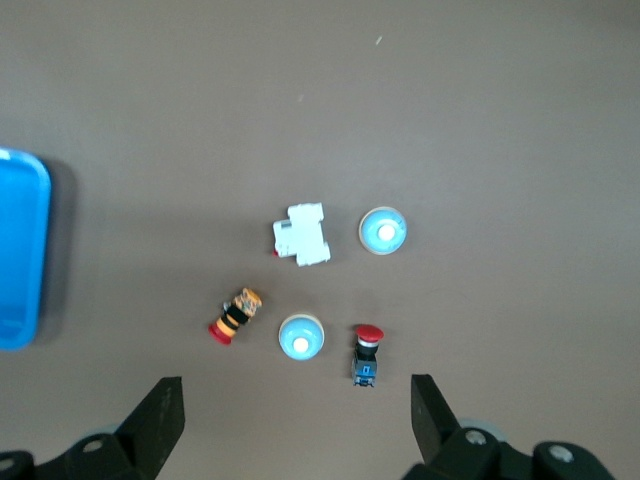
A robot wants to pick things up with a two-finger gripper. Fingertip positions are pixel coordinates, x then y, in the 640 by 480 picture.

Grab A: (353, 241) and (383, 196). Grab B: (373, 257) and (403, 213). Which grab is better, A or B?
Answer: B

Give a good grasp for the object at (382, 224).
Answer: [[367, 256], [395, 204]]

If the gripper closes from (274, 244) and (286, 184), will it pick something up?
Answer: No

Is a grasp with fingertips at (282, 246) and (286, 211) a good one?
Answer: No

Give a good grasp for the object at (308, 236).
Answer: [[269, 239], [329, 228]]

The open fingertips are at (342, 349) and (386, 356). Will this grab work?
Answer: Yes

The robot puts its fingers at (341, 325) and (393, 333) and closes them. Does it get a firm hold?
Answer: Yes

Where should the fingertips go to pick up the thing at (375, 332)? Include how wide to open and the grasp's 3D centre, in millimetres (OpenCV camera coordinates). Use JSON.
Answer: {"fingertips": [[346, 351], [381, 353]], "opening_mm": 50, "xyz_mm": [59, 157, 547]}

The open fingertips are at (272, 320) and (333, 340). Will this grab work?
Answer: Yes

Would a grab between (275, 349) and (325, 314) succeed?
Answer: Yes

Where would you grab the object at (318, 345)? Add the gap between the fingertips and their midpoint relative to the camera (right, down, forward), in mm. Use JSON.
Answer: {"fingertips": [[272, 332], [330, 336]], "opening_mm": 80, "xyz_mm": [-29, 130, 540]}

